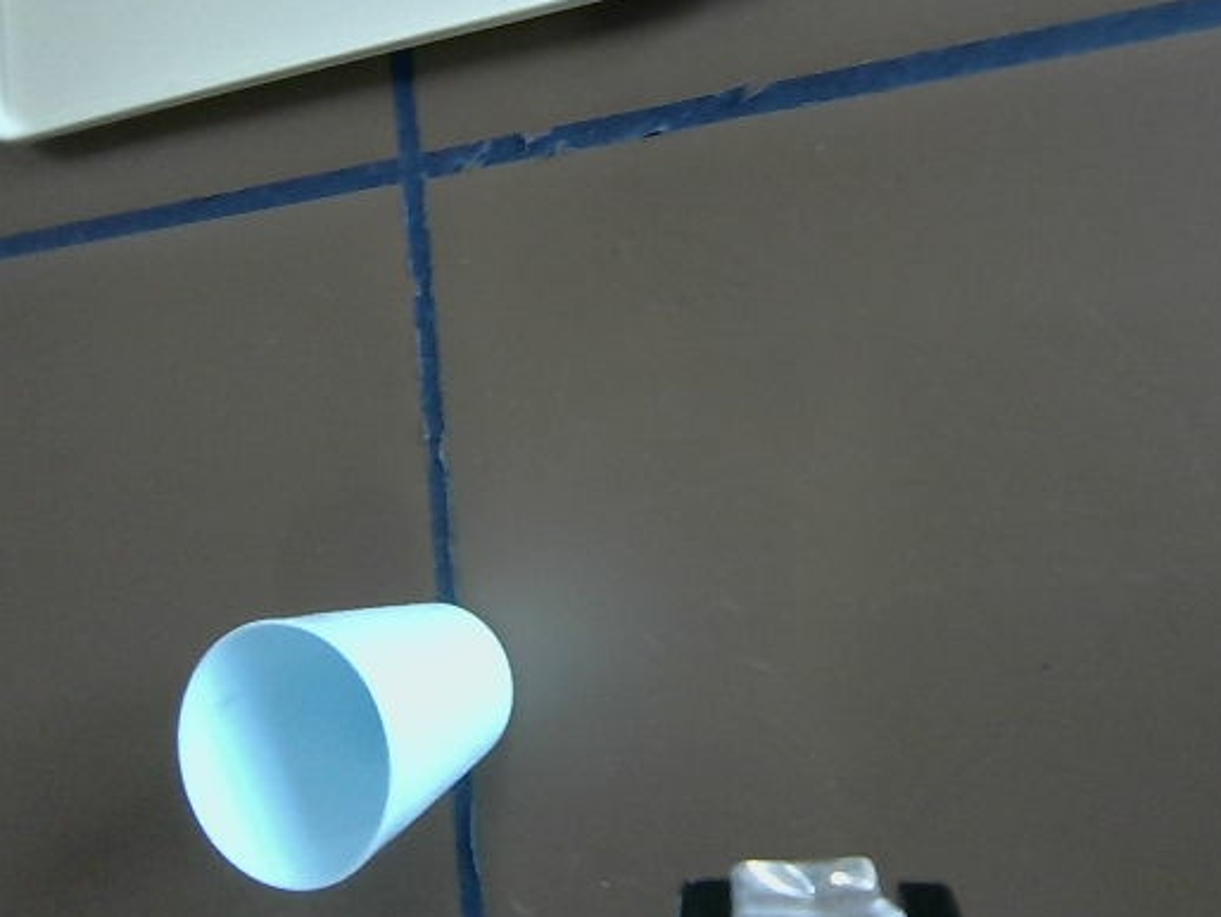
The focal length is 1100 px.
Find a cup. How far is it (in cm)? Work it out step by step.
Position in the image: (400, 721)
Edges: (252, 626), (420, 814)
Size in the image = √((420 - 252)² + (814 - 626)²) = 252 px
True size ≈ 6.8 cm
Distance from the camera = focal length × true size / size in the image = 1100 × 6.8 / 252 = 29.7 cm
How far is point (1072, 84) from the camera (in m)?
0.31
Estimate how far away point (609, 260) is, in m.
0.36
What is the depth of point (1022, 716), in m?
0.31
